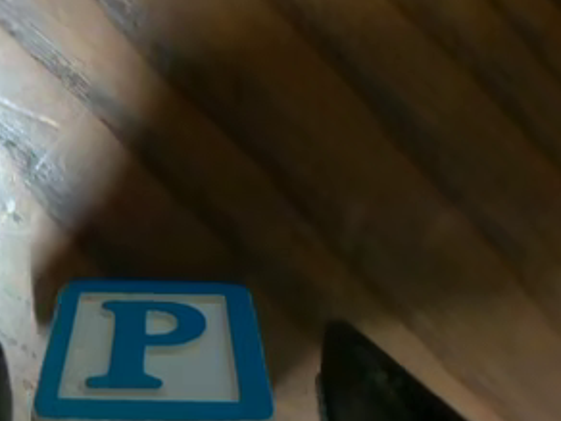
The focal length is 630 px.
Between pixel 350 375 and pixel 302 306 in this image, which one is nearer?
pixel 350 375

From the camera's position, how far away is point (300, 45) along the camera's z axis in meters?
0.088

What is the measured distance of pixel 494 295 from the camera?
0.367 feet

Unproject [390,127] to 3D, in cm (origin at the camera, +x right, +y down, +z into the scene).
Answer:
(1.5, -1.2, 9.5)

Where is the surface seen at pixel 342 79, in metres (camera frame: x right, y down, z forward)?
(0.008, -0.019, 0.091)

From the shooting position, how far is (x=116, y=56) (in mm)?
84

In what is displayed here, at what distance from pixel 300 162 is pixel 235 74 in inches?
0.67

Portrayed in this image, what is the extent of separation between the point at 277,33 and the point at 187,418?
0.051 m

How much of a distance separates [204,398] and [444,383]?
54mm

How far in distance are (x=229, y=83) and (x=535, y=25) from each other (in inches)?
1.66

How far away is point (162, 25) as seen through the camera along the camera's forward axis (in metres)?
0.083

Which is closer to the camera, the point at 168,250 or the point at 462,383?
the point at 168,250

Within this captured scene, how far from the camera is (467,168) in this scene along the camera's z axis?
0.100 meters

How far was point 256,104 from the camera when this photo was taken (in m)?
0.091

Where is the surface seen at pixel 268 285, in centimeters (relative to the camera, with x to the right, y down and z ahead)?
(-0.3, 1.2, 10.5)

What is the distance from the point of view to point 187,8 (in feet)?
0.271

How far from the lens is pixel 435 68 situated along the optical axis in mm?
92

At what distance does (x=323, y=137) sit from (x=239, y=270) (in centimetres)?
2.5

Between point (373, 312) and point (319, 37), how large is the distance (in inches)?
1.86

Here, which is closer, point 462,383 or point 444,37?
point 444,37

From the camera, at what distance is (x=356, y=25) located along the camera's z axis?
0.088 m
